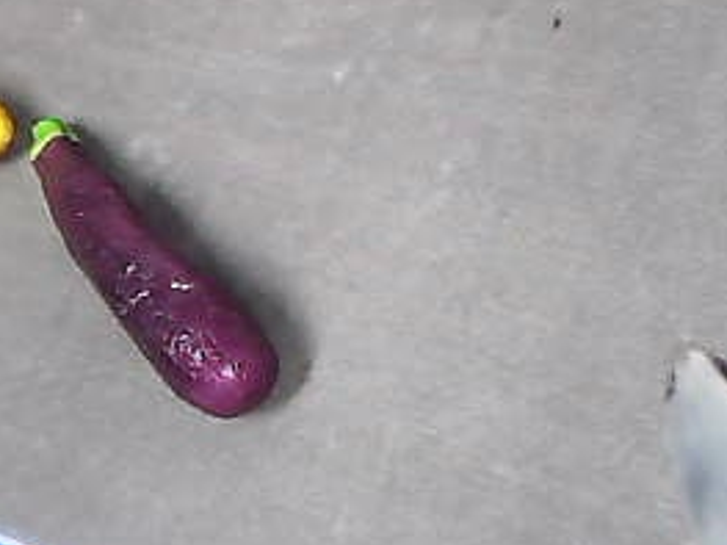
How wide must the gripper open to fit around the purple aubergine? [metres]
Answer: ~0.031 m.
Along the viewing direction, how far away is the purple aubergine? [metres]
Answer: ~0.437 m.
